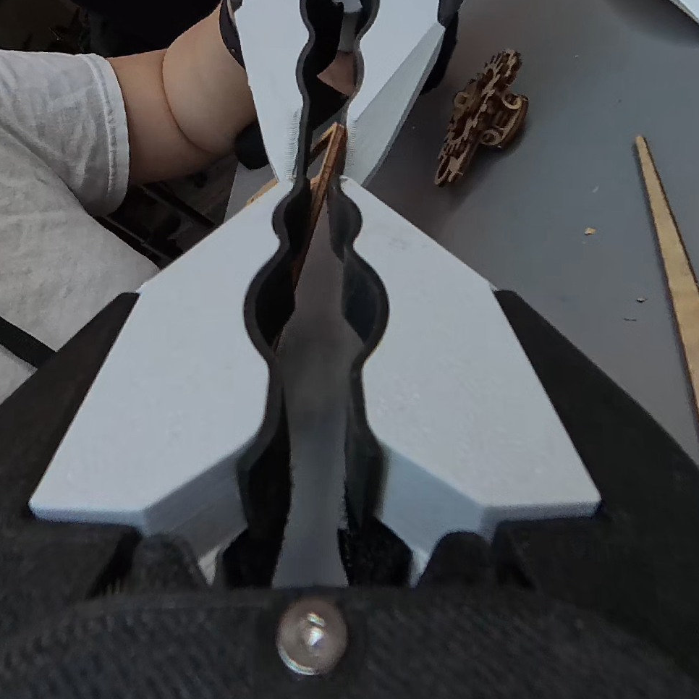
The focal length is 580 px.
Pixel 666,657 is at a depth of 6.1 centimeters.
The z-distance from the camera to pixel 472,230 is 22.2 centimeters.
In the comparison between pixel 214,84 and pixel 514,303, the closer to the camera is pixel 514,303.
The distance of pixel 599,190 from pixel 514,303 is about 11.6 centimeters.
